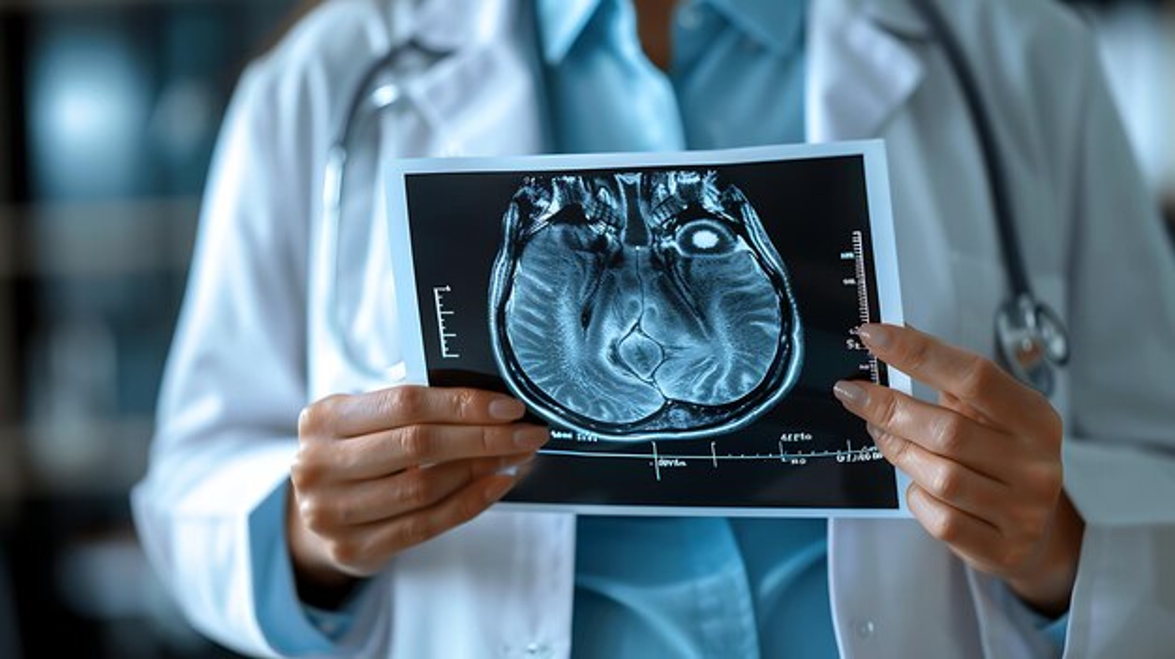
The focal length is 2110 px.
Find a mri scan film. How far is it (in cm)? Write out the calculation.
Pixel: (659, 318)
Endpoints: (393, 254), (907, 382)
Apparent size = √((907 - 393)² + (382 - 254)²) = 530 px
Real size ≈ 21.5 cm
Distance = focal length · real size / apparent size = 2110 · 21.5 / 530 = 85.6 cm
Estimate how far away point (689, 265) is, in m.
0.845
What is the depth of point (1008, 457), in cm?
83.7
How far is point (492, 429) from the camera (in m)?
0.854
